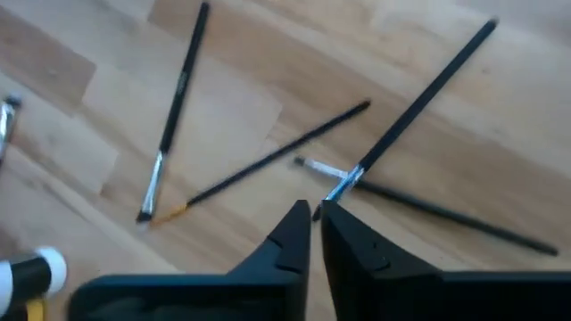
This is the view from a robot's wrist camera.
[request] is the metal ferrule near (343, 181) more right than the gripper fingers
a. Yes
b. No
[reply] a.
